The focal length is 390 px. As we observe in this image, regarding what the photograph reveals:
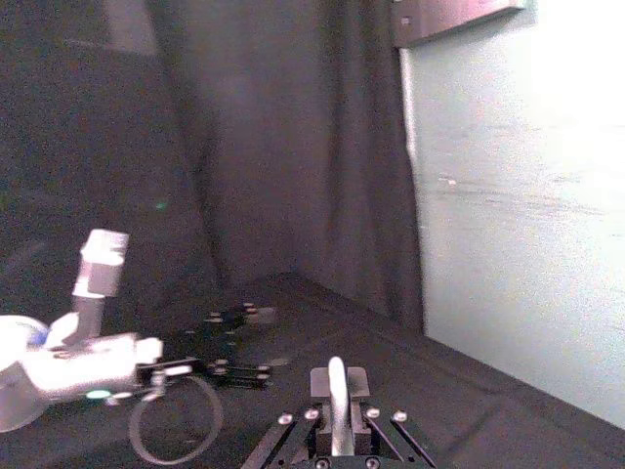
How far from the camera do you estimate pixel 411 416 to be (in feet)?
1.487

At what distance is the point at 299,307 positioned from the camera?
2.326ft

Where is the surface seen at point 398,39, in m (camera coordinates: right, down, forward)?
(0.176, -0.395, 0.773)

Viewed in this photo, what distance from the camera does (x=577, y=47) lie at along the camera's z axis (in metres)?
0.563

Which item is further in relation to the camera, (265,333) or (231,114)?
(231,114)

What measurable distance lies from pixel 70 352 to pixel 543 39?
754mm

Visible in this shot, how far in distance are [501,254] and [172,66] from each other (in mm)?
722

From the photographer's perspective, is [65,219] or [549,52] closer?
[549,52]

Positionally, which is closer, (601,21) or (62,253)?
(601,21)

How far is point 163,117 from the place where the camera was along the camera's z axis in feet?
2.284

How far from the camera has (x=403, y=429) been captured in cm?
11.6

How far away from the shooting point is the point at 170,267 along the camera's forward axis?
2.518ft

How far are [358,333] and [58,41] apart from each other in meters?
0.665

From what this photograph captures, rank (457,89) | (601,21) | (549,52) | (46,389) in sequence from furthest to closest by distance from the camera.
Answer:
(457,89)
(549,52)
(601,21)
(46,389)

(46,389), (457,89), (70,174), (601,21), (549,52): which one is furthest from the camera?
(457,89)

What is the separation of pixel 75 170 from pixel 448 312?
848mm

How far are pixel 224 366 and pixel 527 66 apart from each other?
2.124ft

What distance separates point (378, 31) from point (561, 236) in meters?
0.524

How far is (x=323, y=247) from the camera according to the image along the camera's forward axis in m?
0.901

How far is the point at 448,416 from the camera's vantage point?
1.457ft

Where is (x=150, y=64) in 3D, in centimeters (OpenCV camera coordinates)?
(-28.2, -29.8, 66.7)

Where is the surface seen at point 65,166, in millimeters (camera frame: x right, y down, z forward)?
(-418, -116, 647)

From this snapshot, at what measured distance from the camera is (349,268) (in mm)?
938
